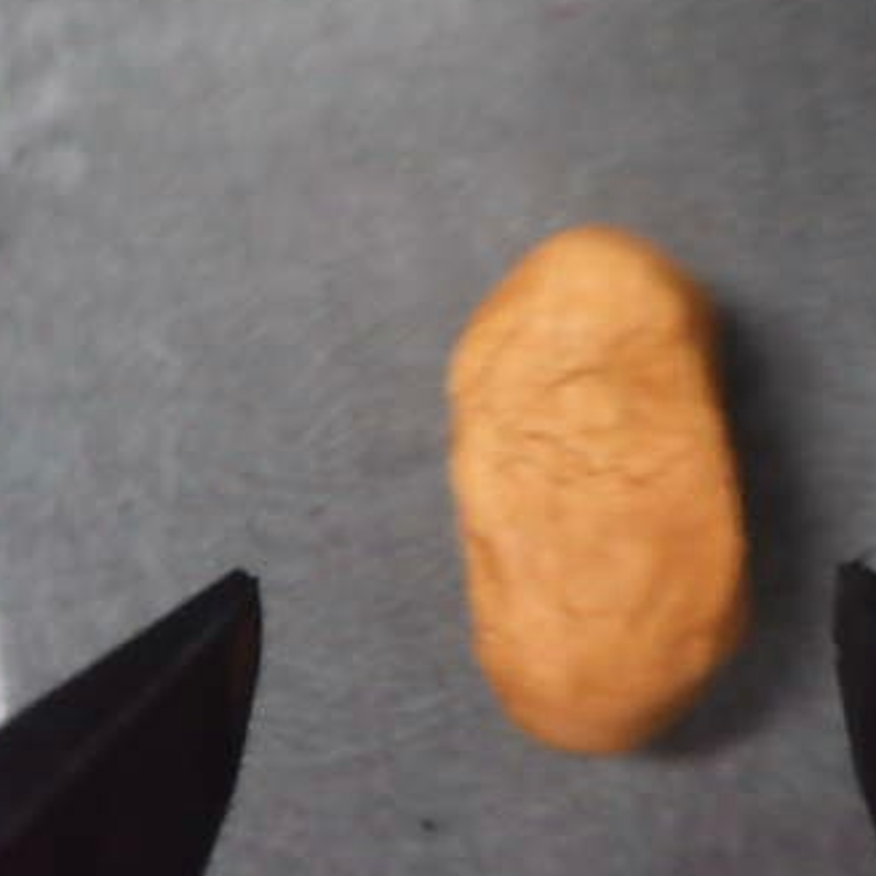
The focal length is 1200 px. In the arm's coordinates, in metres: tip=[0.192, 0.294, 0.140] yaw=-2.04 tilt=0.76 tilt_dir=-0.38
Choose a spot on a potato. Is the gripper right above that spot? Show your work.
Potato: pixel (596, 487)
Spot straight below the gripper: (586, 678)
Gap right in the picture ≈ 0.001 m
Gap up in the picture ≈ 0.031 m
Picture right, in the arm's axes = (cos(yaw), sin(yaw)) = (cos(-2.04), sin(-2.04)) = (-0.452, -0.892)
Picture up, in the arm's axes = (-sin(yaw), cos(yaw)) = (0.892, -0.452)
Move = gap right × picture right + gap up × picture up = 0.001 × (-0.452, -0.892) + 0.031 × (0.892, -0.452) = (0.027, -0.015) m
Target = tip + move = (0.192, 0.294) + (0.027, -0.015) = (0.219, 0.279) m
Distance to move = √(0.027² + (-0.015)²) = 0.031 m
Lined up (within 0.02 m)? 0.031 ≥ 0.02, so no
